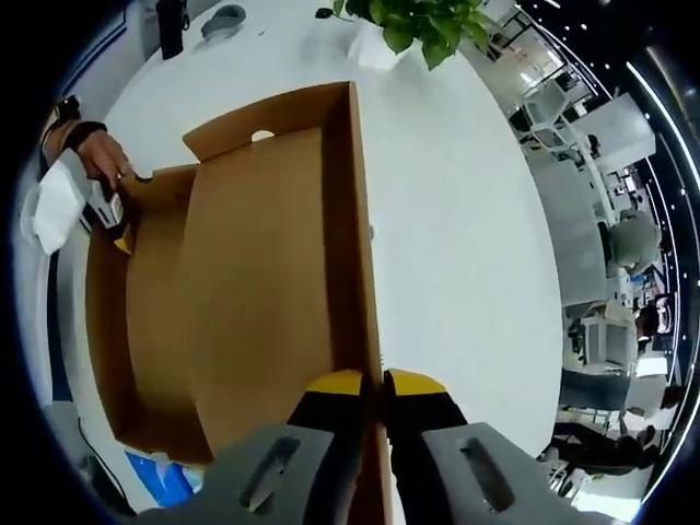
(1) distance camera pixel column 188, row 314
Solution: 5.4 in
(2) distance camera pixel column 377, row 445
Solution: 3.6 in
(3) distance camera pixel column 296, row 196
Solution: 6.0 in
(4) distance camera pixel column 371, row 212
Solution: 12.8 in
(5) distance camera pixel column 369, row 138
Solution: 13.8 in
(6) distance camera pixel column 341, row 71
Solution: 14.5 in
